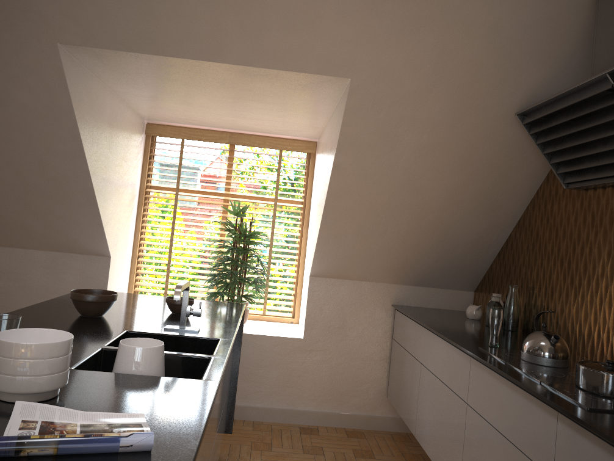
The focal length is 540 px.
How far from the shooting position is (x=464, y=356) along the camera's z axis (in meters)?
2.61

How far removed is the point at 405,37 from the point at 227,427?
2491 mm

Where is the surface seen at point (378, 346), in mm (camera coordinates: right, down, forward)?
(530, 863, 4075)

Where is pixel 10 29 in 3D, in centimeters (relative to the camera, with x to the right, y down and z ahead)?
(-142, -96, 255)

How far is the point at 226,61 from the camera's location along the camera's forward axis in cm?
265

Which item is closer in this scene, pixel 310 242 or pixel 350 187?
pixel 350 187

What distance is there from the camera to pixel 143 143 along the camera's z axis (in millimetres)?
4506

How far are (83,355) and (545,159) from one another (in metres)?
2.38

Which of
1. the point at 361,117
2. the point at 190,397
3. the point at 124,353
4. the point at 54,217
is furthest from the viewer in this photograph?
the point at 54,217

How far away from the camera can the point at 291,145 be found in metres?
4.55

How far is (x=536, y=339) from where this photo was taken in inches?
92.5

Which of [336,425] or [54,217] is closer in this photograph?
[54,217]

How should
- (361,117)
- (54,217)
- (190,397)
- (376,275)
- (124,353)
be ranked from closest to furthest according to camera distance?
(190,397) < (124,353) < (361,117) < (54,217) < (376,275)

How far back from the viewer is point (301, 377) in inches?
159

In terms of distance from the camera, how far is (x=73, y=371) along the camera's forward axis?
5.30 feet

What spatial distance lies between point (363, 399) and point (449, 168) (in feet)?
6.23

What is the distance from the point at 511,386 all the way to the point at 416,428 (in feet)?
4.26

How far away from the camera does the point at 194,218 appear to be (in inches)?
179

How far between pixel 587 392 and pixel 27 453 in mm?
1754

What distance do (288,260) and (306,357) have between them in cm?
96

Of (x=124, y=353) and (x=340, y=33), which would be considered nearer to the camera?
(x=124, y=353)

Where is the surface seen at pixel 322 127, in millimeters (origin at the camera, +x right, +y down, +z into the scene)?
(116, -771, 4011)

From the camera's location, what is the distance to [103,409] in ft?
4.37
